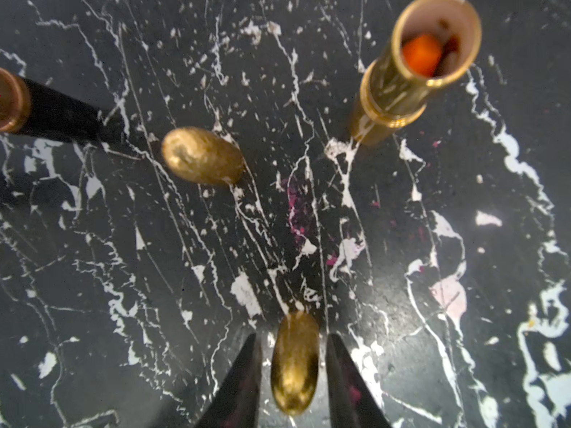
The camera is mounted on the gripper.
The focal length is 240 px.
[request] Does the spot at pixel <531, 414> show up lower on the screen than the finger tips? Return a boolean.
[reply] true
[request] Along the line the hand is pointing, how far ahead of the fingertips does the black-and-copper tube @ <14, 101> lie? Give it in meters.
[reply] 0.030m
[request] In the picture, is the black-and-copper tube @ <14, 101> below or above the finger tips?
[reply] above
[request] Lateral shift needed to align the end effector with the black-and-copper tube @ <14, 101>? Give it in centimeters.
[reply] left: 9.9cm
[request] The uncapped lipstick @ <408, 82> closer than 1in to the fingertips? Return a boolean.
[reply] false
